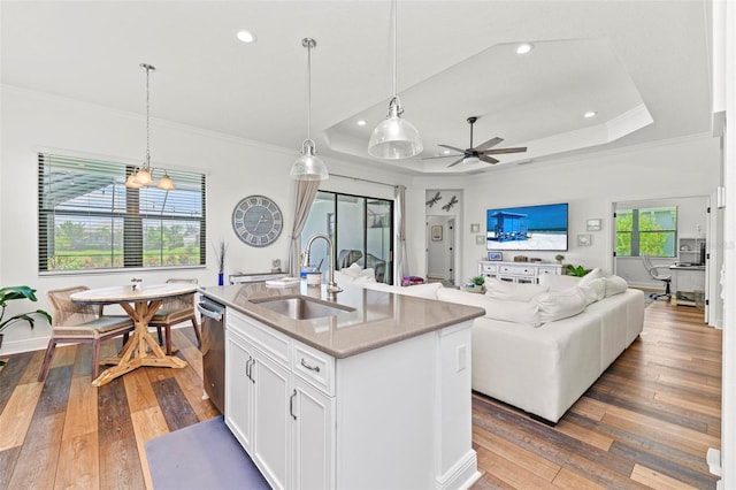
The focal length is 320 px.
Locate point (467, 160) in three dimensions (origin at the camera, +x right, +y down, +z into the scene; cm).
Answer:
(178, -151, 568)

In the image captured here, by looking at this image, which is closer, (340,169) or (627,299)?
(627,299)

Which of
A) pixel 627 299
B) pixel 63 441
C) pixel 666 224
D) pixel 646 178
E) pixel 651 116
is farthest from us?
pixel 666 224

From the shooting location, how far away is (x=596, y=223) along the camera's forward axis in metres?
5.97

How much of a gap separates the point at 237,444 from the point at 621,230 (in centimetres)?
1061

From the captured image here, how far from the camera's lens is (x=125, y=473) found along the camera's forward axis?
1746mm

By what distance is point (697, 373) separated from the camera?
2990mm

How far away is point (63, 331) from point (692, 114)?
724 centimetres

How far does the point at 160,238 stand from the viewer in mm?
4379

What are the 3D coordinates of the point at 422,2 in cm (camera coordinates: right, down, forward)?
(36, -161, 211)

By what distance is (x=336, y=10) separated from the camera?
2217 millimetres

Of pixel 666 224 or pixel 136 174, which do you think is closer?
pixel 136 174

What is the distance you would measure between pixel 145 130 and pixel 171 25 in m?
2.26

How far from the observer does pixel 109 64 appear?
2.98m

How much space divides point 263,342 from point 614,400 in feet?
8.98

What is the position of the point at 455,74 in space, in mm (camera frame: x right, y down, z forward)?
(948, -1841, 3424)

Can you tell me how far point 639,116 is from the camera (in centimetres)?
448

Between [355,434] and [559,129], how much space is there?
587 centimetres

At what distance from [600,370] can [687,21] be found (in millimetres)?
2757

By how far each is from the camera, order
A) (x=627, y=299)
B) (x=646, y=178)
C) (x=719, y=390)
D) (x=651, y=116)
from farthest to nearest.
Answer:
(x=646, y=178) > (x=651, y=116) > (x=627, y=299) > (x=719, y=390)

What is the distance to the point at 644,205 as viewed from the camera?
27.2ft

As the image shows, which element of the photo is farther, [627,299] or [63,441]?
[627,299]

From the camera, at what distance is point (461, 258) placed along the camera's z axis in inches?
314
